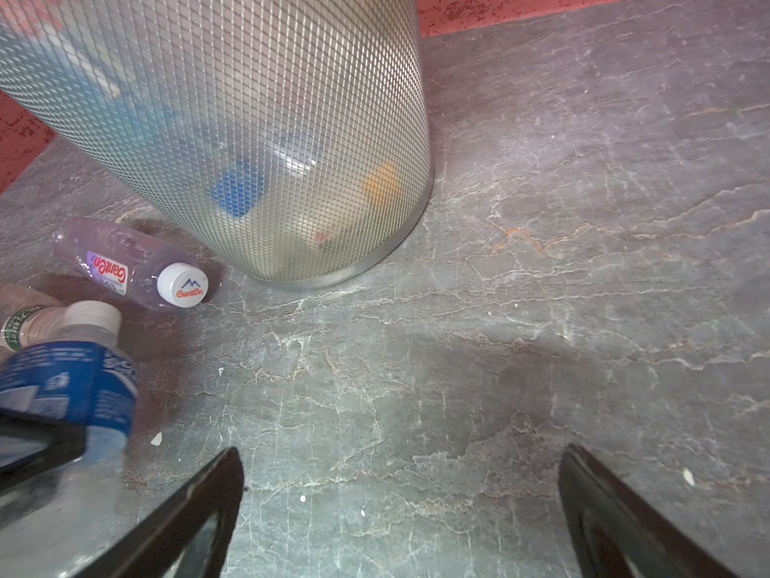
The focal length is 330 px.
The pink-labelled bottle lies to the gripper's left.
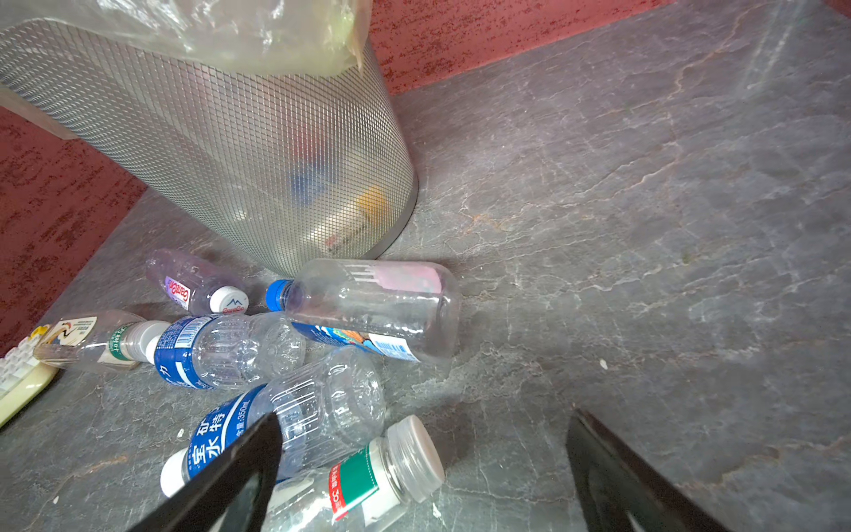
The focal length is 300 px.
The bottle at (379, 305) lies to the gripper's left.
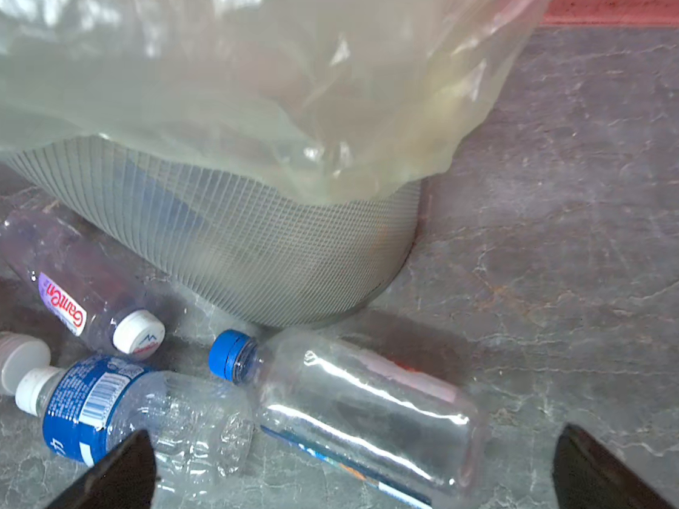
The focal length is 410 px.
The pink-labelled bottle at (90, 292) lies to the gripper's left.
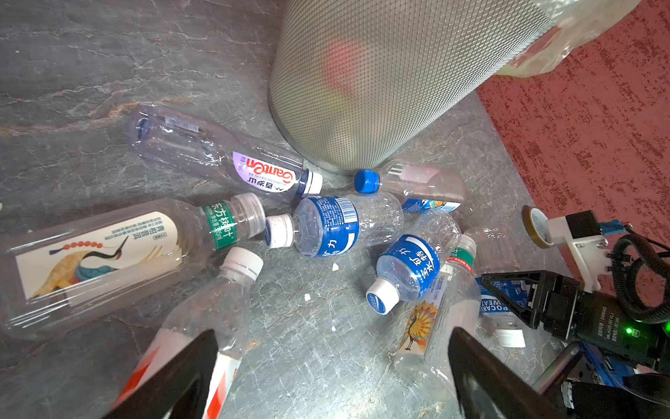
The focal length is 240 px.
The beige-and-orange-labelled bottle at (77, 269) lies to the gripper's left.
